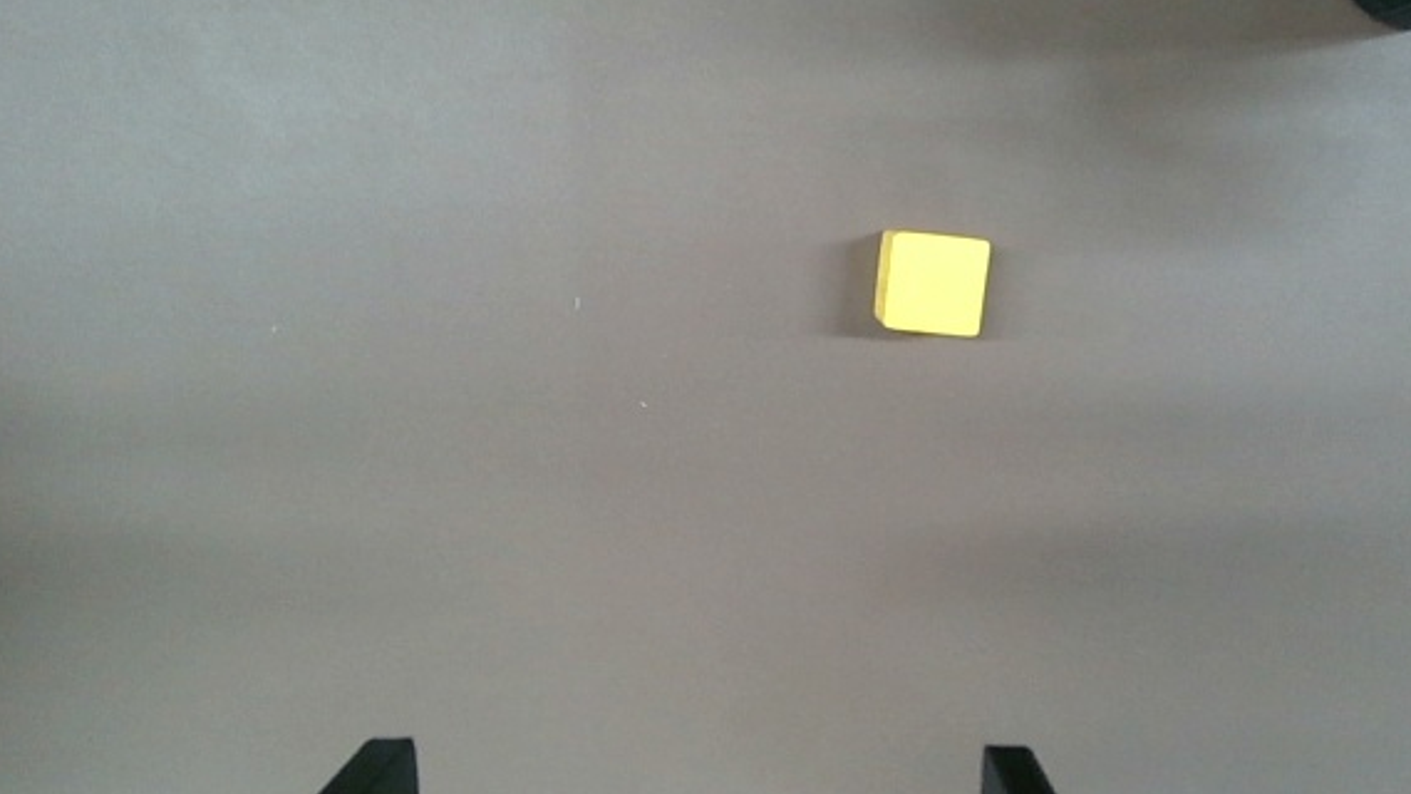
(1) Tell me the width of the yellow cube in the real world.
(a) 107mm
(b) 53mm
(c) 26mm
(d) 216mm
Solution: b
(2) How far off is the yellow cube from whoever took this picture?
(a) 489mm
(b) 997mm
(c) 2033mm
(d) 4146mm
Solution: a
